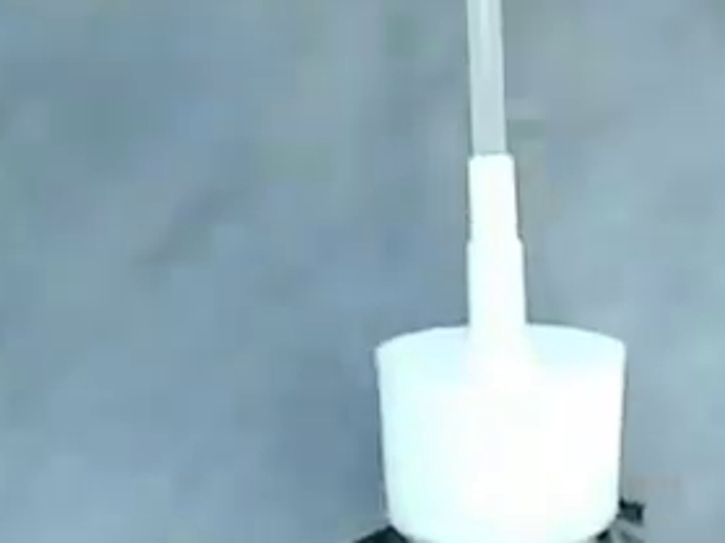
<question>How much distance separates the camera from the spot at x=388, y=29, in inches?</question>
<answer>5</answer>
<question>Work out how far the spot at x=53, y=245 is from the camera's viewpoint. Answer in inches.</question>
<answer>5</answer>
<question>Say the depth of the spot at x=45, y=411. Answer in inches.</question>
<answer>5</answer>
<question>the depth at the spot at x=318, y=380, in inches?</question>
<answer>5</answer>
<question>Quick one: depth of the spot at x=357, y=263, in inches?</question>
<answer>5</answer>
